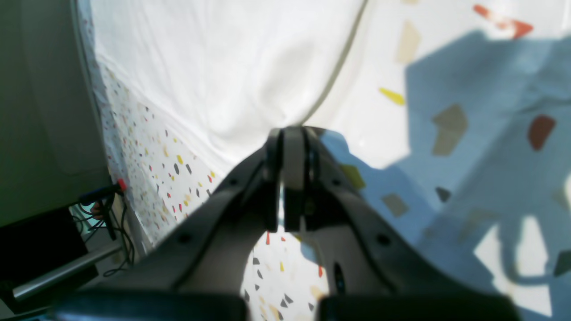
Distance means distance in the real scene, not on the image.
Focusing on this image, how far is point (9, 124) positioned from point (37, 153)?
0.277ft

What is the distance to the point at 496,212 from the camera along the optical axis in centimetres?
6.6

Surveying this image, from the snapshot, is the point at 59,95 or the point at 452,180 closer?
the point at 452,180

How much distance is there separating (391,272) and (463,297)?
0.015 meters

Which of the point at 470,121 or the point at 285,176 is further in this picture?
the point at 285,176

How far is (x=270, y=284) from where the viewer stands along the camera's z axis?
16.9cm

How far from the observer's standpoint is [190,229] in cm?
6.5

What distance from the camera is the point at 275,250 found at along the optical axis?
15.0 centimetres

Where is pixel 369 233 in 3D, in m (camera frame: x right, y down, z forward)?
(0.021, 0.019, 0.065)

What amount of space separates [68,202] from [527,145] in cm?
91.7

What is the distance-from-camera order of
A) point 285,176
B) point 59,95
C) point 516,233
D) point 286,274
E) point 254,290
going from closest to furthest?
point 516,233, point 285,176, point 286,274, point 254,290, point 59,95

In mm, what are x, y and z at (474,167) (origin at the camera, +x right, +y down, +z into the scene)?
(51, 1, 66)

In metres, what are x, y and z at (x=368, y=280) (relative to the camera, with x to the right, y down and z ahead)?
(0.019, 0.029, 0.059)

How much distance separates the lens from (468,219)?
0.071 meters

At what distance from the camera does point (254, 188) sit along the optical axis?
85 millimetres

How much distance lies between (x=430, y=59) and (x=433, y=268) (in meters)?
0.056

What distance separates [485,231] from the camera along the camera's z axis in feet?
0.226

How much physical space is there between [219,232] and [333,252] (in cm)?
4.0

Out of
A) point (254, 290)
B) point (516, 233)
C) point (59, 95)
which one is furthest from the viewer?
point (59, 95)

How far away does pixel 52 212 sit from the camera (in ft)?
2.129

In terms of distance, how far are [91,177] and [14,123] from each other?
0.212 meters

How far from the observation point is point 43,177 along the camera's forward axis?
602mm

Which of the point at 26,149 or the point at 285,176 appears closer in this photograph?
the point at 285,176
